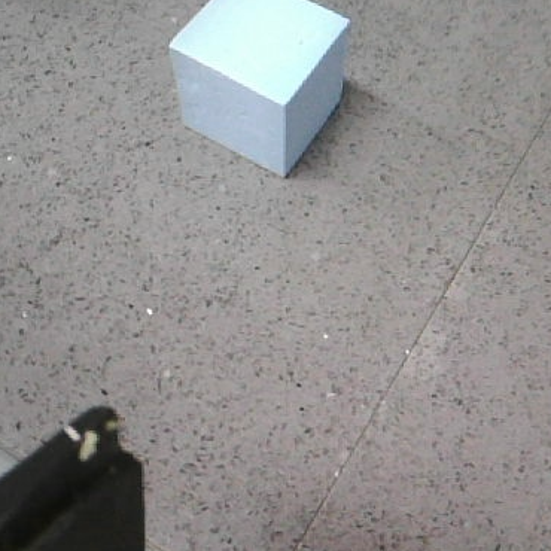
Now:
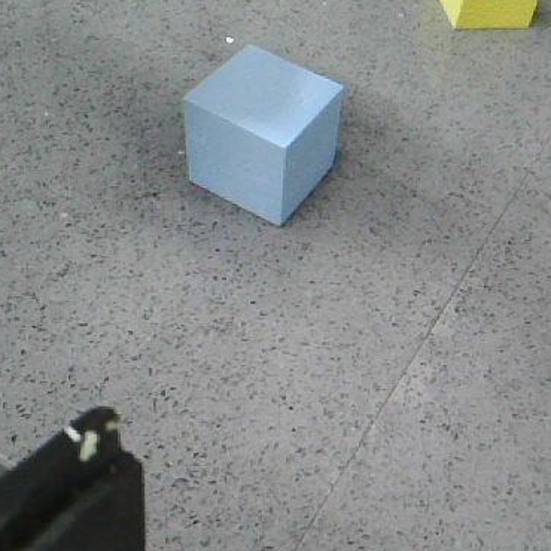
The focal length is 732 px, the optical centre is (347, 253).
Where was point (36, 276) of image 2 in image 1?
[28, 245]
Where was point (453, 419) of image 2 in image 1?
[465, 392]
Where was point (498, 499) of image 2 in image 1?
[509, 477]
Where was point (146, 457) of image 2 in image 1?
[152, 443]
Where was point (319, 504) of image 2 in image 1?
[328, 486]
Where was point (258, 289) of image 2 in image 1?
[262, 253]
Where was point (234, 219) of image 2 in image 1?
[234, 170]
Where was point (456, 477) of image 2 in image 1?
[467, 455]
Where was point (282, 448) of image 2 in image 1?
[290, 429]
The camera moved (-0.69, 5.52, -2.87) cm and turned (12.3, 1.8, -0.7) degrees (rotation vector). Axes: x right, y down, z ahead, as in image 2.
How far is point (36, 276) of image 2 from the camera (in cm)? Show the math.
In image 1: (28, 245)
Lens distortion: small
With the camera's turn undone = (28, 245) rotated by (-12.3, -1.8, 0.7) degrees = (-8, 401)
Shift in y = 401 - 276 = 125 px
Pixels from centre = 401 - 253 = 148 px
Depth = (focal length * move down - pixels from centre * move ahead) / shift = (732 * 5.52 - 148 * (-2.87)) / 125 = (4040.64 - (-424.76)) / 125 = 4465.4 / 125 = 35.7 cm
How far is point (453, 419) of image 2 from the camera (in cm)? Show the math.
In image 1: (465, 392)
Lens distortion: small
With the camera's turn undone = (465, 392) rotated by (-12.3, -1.8, 0.7) degrees = (446, 565)
Shift in y = 565 - 419 = 146 px
Pixels from centre = 565 - 253 = 312 px
Depth = (focal length * move down - pixels from centre * move ahead) / shift = (732 * 5.52 - 312 * (-2.87)) / 146 = (4040.64 - (-895.44)) / 146 = 4936.08 / 146 = 33.8 cm
